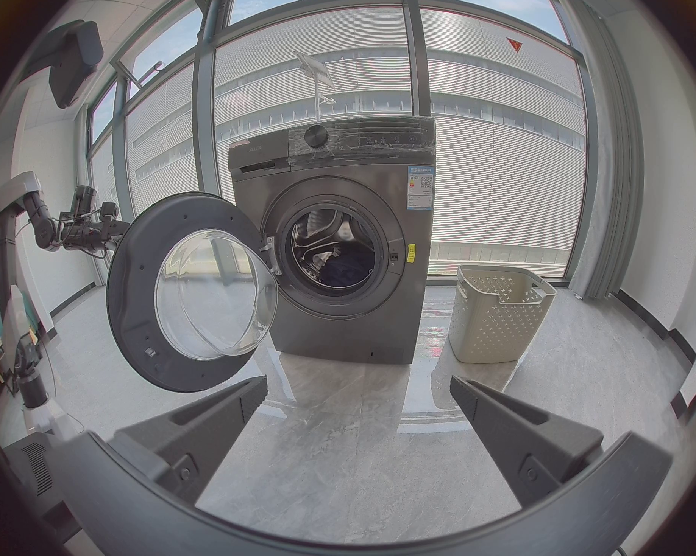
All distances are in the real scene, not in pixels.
range point column 301, row 451 to point column 476, row 368: 0.717 metres
nearer the camera, point column 369, row 404 or point column 301, row 451: Point column 301, row 451
lens-to-point column 301, row 207 distance: 0.530 metres
closest between point column 427, row 286 and point column 476, row 368: Point column 476, row 368
point column 437, row 218 depth from viewpoint: 1.174 metres
point column 356, row 149 camera distance: 0.426 metres
est. distance point column 427, row 286 to point column 369, row 404: 0.955 metres
